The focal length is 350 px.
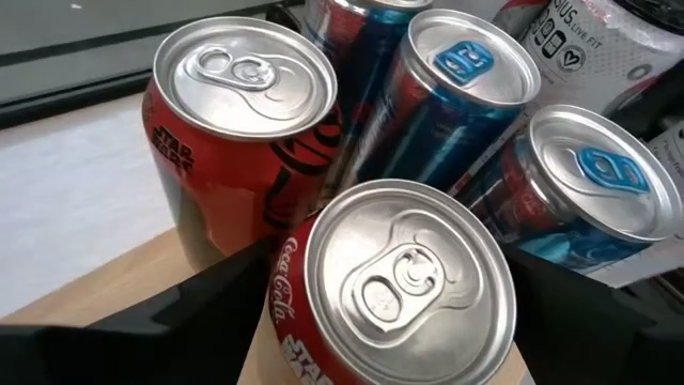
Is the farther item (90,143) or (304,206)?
(90,143)

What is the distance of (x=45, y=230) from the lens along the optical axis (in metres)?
0.313

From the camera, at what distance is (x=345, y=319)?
71 mm

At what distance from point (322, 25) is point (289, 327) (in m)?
0.117

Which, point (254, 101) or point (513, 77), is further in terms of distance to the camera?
point (513, 77)

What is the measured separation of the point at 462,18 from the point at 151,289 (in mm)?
192

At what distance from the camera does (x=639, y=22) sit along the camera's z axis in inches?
5.20

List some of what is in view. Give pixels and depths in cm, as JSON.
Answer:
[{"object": "red Coca-Cola can", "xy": [395, 289], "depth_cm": 7.5}]

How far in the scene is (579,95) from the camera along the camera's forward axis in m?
0.154

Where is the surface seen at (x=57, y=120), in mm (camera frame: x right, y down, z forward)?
(-314, -83, 373)

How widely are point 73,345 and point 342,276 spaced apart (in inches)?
1.89

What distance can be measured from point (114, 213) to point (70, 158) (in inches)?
3.25

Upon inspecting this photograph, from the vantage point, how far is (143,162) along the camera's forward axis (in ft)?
1.227

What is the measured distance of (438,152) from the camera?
0.428 ft

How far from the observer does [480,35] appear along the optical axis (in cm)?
13.4

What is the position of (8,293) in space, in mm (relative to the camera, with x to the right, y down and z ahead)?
(-277, 80, 281)

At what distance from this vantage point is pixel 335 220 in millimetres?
83

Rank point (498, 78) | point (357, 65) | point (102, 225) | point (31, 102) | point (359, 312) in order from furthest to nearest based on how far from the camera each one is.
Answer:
point (31, 102) > point (102, 225) > point (357, 65) > point (498, 78) > point (359, 312)
